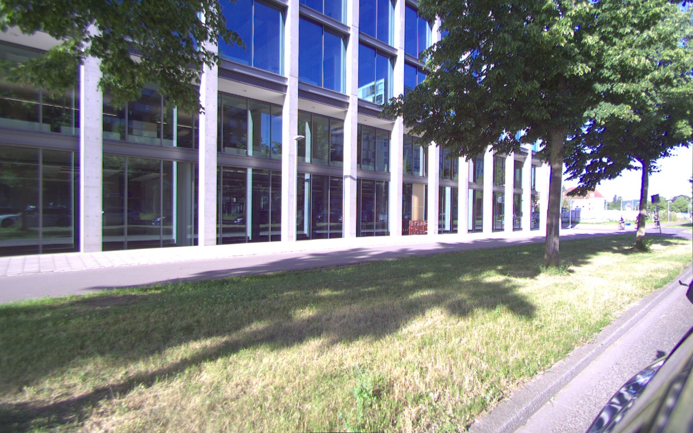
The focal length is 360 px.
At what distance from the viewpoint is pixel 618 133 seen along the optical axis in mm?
13815

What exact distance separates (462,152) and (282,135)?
8.78 m

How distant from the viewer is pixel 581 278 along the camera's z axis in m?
7.91

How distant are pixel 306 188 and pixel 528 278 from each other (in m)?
15.3

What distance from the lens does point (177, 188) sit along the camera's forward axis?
15.0 metres

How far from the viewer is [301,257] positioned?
1102 centimetres

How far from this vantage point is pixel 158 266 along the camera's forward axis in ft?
30.0

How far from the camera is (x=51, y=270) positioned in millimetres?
8495

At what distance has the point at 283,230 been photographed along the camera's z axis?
53.8ft

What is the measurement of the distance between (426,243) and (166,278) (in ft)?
37.9

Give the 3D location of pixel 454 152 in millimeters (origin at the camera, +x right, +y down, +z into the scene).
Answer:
(3512, -1784, 11166)

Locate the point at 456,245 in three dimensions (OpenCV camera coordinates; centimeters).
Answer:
(510, 141, 1593)

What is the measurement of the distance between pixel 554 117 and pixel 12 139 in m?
15.9

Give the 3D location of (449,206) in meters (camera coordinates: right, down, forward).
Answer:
(9.37, -0.45, 31.18)

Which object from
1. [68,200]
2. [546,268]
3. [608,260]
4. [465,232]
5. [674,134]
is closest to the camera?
[546,268]

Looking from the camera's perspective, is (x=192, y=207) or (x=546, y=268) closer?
(x=546, y=268)

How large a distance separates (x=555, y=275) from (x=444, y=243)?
8190mm

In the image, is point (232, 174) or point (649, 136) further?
point (232, 174)

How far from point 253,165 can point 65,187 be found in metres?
7.29

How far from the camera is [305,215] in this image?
21.5 metres

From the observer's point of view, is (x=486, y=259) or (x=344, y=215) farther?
(x=344, y=215)

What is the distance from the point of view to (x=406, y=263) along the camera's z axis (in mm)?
9981

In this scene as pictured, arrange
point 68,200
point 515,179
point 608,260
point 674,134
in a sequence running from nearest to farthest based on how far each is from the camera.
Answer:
point 608,260
point 68,200
point 674,134
point 515,179
